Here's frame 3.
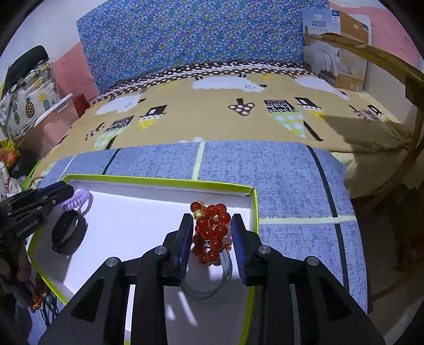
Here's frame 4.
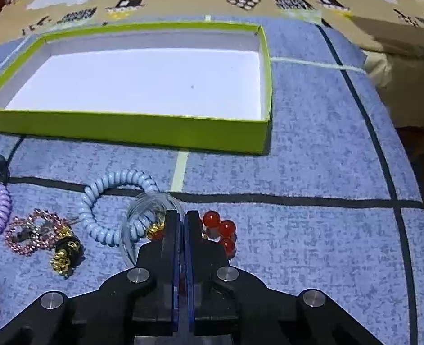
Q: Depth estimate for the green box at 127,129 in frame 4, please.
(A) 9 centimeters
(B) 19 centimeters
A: B
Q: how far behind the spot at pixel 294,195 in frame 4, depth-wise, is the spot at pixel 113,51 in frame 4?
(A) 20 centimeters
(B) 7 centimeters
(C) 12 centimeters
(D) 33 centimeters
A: C
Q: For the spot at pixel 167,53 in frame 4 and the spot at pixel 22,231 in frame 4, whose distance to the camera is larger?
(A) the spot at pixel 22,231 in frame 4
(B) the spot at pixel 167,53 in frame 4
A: B
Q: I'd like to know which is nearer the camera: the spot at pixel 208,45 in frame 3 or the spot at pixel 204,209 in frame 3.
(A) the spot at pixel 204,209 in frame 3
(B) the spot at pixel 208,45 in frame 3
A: A
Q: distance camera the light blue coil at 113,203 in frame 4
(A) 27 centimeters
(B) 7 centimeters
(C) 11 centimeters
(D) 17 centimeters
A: D
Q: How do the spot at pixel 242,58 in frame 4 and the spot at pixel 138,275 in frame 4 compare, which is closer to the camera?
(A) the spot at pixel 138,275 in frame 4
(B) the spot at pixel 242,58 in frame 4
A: A
